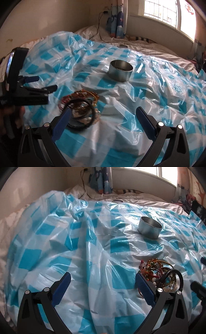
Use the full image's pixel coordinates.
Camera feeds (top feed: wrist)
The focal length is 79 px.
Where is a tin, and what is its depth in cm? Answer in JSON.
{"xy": [121, 72], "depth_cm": 27.4}
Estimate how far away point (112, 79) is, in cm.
30.4
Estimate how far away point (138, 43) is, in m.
0.735
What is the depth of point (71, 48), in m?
0.456
